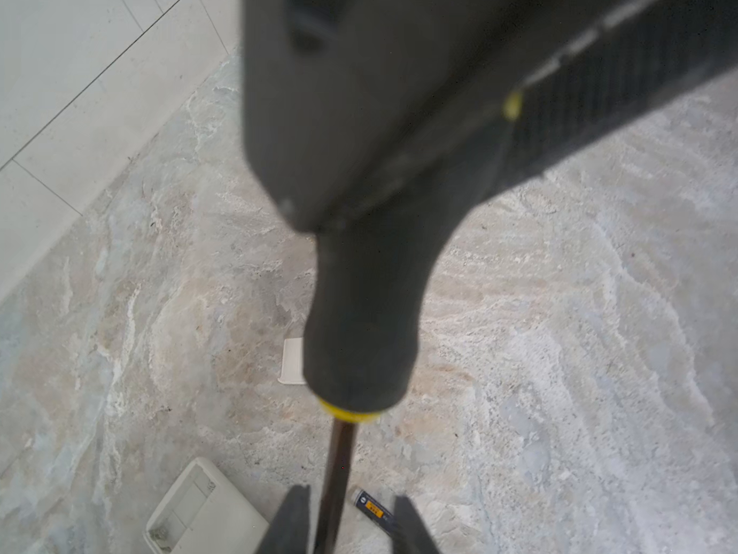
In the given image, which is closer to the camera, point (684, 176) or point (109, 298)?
point (684, 176)

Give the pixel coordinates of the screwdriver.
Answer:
(361,332)

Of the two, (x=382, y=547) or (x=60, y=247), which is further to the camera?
(x=60, y=247)

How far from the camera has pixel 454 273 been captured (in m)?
0.274

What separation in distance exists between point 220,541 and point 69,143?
17.95 inches

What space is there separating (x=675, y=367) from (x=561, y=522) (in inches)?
4.21

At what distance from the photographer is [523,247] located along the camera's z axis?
0.274 meters

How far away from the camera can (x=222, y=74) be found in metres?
0.501

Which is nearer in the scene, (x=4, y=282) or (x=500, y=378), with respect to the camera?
(x=500, y=378)

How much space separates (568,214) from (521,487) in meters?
0.184

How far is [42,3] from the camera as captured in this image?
36.5 centimetres

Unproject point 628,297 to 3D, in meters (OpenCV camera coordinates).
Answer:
(0.166, 0.013, 0.241)

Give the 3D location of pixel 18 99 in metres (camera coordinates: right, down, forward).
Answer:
(-0.373, -0.177, 0.367)

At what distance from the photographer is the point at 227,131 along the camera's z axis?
0.430m

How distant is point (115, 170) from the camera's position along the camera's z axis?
46.4 cm

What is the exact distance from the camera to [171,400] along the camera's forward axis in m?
0.269

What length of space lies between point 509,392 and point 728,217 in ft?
0.605

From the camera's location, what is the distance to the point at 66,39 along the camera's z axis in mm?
389
